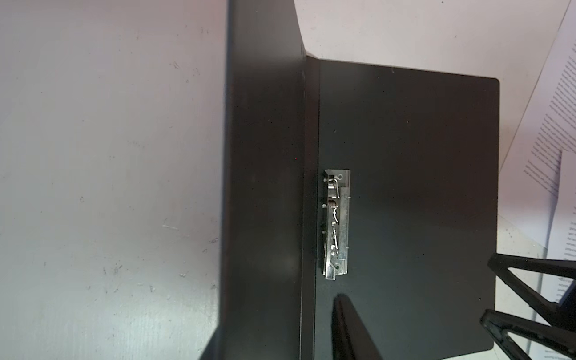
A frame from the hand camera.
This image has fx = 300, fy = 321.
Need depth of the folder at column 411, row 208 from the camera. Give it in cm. It's roughly 33.2 cm from the lens.
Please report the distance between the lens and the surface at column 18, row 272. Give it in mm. That's 238 mm.
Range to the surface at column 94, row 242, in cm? It's about 25.0 cm away.
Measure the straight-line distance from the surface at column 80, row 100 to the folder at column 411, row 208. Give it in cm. They're about 33.0 cm apart.
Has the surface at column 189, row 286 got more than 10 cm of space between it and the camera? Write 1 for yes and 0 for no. 1
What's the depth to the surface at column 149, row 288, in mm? Looks like 266 mm.
